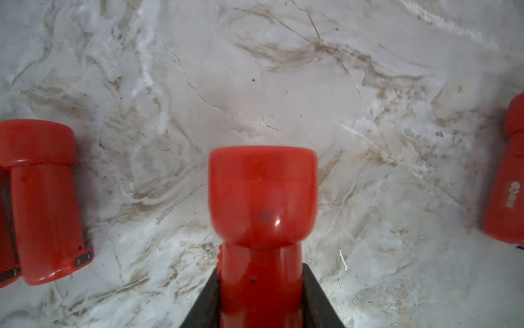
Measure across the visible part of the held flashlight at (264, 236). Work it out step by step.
Actual span ≈ 3.3 cm
Edge pixels: (219, 236), (307, 236)
Apparent span = 307 − 219 = 88 px
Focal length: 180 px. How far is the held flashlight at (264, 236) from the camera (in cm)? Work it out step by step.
Distance from the camera = focal length × actual span / apparent span = 180 × 3.3 / 88 = 6.8 cm
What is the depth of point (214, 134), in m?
0.179
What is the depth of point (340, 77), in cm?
18.2
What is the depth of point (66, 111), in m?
0.184
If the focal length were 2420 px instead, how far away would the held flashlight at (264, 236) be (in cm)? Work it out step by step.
Distance from the camera = focal length × actual span / apparent span = 2420 × 3.3 / 88 = 90.8 cm
